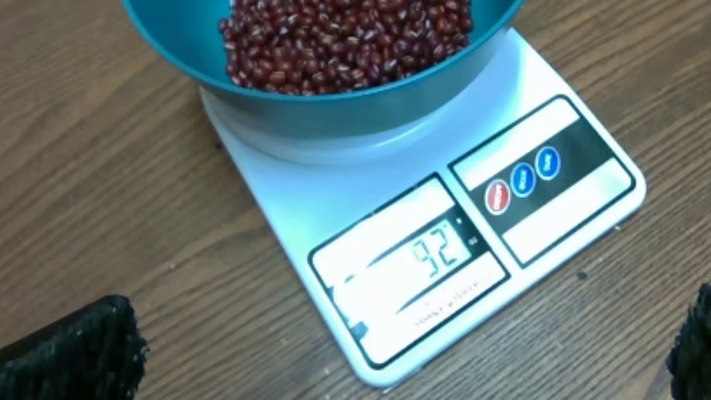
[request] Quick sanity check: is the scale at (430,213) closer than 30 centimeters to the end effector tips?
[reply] Yes
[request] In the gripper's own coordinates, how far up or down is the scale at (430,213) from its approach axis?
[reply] Down 7.1 centimeters
